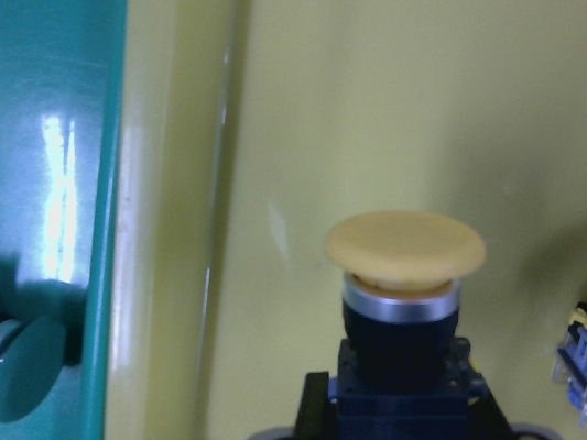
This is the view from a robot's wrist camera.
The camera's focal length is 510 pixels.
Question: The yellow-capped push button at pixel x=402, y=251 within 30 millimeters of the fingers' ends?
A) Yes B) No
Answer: B

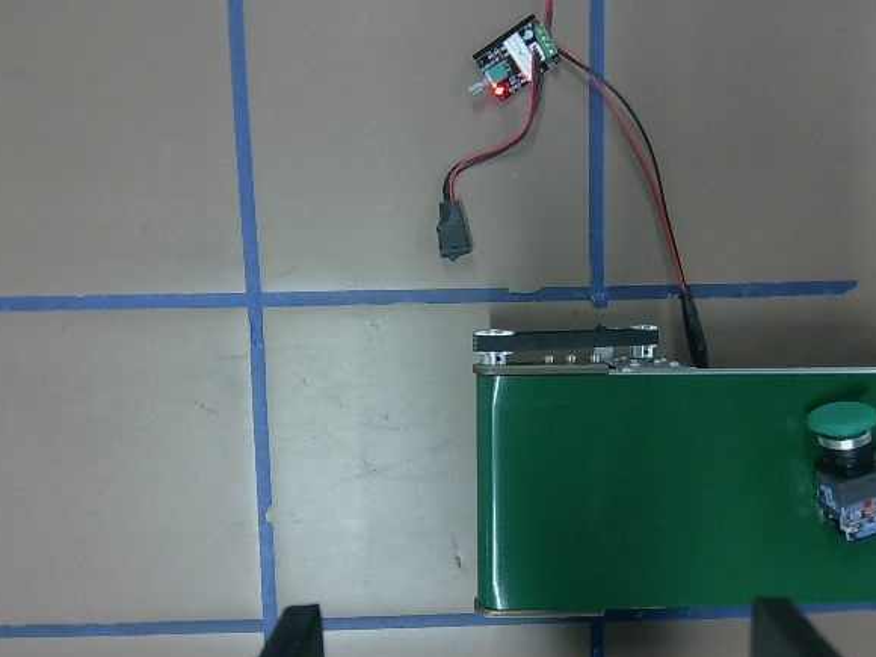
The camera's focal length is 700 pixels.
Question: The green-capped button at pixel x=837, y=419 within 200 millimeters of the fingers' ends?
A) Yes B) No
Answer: B

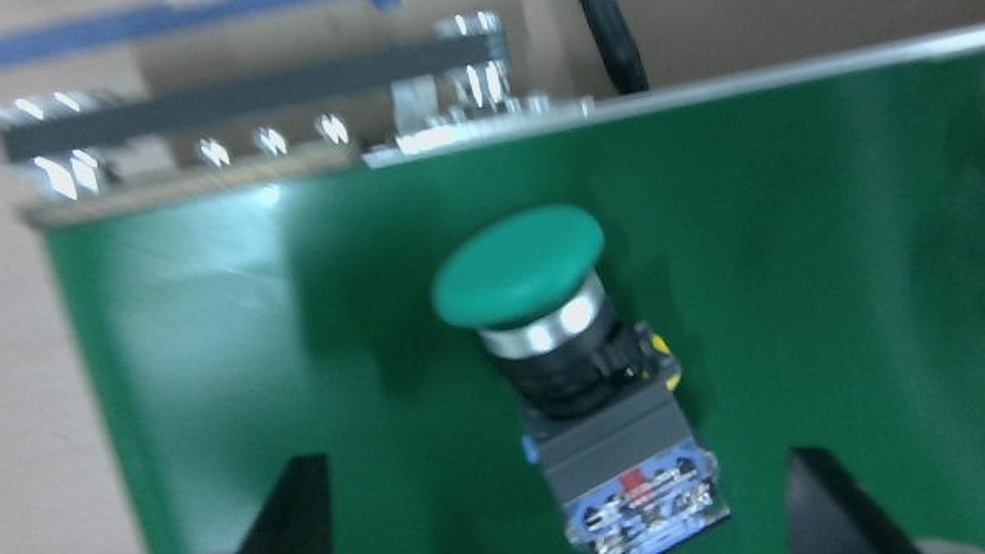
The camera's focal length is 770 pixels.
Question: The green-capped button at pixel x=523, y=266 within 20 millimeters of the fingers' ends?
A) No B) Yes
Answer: A

